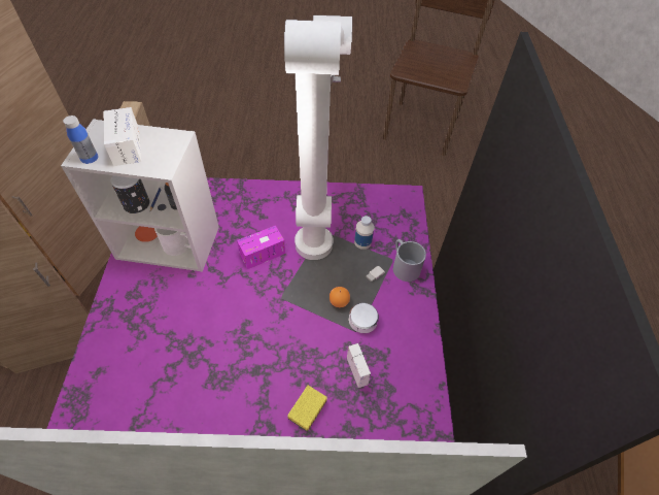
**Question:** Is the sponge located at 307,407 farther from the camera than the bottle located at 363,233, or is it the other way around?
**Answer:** the bottle

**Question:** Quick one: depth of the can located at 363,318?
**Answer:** 1.36 m

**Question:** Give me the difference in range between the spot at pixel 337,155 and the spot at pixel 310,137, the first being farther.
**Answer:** 1.84 m

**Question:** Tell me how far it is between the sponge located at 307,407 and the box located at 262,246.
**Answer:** 0.50 m

